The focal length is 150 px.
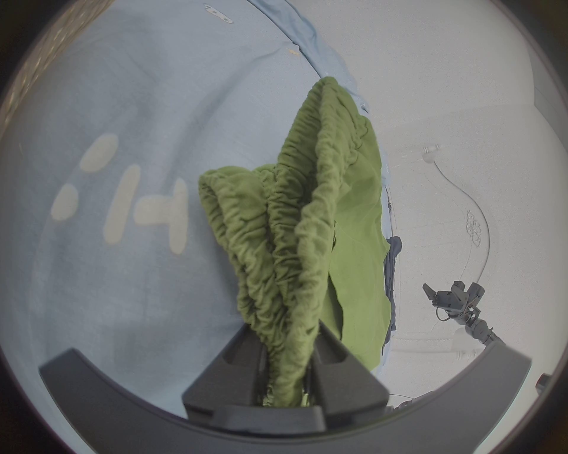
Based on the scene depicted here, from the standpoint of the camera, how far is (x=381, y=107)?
1.071 meters

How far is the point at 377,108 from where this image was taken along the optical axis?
42.95 inches

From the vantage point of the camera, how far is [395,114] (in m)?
1.083

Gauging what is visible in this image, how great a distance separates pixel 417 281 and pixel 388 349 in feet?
1.341

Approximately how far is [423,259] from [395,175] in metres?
0.662

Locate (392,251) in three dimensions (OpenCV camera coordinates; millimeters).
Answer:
(460, 104, 558)

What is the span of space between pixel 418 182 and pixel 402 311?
0.872 metres

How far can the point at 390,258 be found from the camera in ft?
1.759

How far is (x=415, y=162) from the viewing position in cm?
90.0

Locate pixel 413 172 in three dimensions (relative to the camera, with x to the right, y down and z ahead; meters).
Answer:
(0.969, -0.407, 0.896)

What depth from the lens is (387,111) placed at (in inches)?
42.71

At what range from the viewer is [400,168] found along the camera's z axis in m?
0.980

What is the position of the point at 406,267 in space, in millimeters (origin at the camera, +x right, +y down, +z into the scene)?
(739, 241, 752)

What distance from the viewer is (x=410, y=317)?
62.2 cm

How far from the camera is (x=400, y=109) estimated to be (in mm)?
1019

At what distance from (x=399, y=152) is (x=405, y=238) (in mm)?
799
